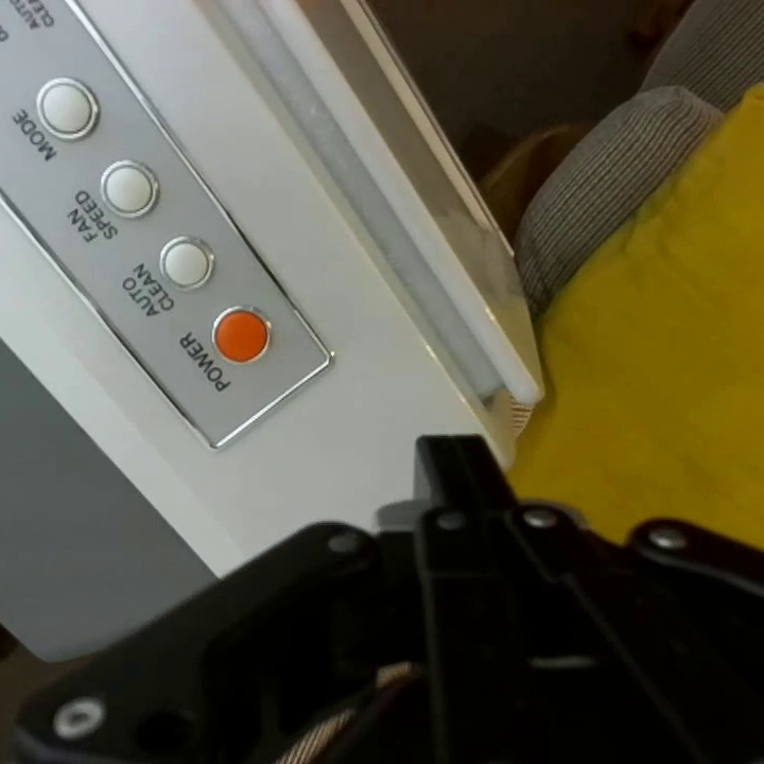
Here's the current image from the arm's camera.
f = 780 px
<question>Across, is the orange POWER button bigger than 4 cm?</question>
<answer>nope</answer>
